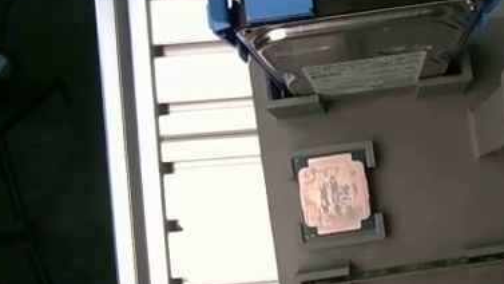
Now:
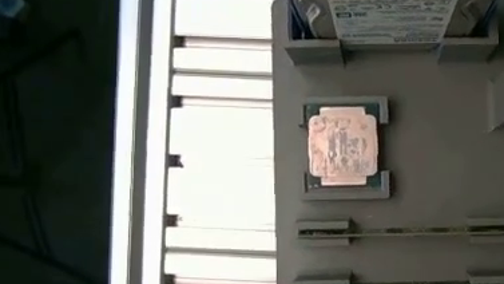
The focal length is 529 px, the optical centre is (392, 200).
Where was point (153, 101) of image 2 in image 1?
[144, 171]
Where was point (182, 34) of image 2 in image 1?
[165, 101]
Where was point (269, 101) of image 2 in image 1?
[258, 156]
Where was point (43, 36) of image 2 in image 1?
[28, 91]
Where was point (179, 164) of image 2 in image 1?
[178, 228]
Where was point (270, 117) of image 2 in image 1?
[261, 173]
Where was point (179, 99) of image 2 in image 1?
[170, 165]
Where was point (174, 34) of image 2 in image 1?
[157, 102]
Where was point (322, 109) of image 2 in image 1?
[310, 160]
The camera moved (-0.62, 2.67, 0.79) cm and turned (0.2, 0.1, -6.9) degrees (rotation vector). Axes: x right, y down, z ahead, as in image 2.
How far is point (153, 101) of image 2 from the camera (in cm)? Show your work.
Match in image 1: (144, 171)
Lens distortion: small
Without the rotation = (144, 171) rotated by (-0.2, -0.1, 6.9) degrees = (148, 143)
Shift in y = 143 - 101 = 42 px
Pixels from centre = 143 - 200 = -57 px
Depth = (focal length · move down - pixels from centre · move ahead) / shift = (529 · 2.67 - (-57) · 0.79) / 42 = (1412.43 - (-45.03)) / 42 = 1457.46 / 42 = 34.7 cm
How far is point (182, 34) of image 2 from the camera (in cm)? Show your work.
Match in image 1: (165, 101)
Lens distortion: small
Without the rotation = (165, 101) rotated by (-0.2, -0.1, 6.9) degrees = (178, 76)
Shift in y = 76 - 34 = 42 px
Pixels from centre = 76 - 200 = -124 px
Depth = (focal length · move down - pixels from centre · move ahead) / shift = (529 · 2.67 - (-124) · 0.79) / 42 = (1412.43 - (-97.96)) / 42 = 1510.39 / 42 = 36.0 cm
